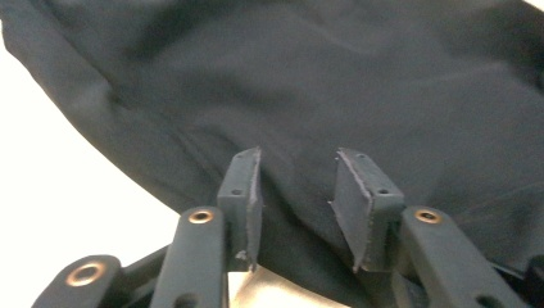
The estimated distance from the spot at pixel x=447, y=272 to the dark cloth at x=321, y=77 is 0.152 meters.
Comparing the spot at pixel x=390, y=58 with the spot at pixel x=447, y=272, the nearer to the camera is the spot at pixel x=447, y=272.
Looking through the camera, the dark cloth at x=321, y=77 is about 0.185 meters away.
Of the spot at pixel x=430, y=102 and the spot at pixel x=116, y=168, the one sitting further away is the spot at pixel x=430, y=102.
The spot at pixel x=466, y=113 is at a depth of 0.181 meters.
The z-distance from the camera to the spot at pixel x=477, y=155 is 0.163 meters.
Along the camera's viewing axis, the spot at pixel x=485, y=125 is 0.177 meters out.
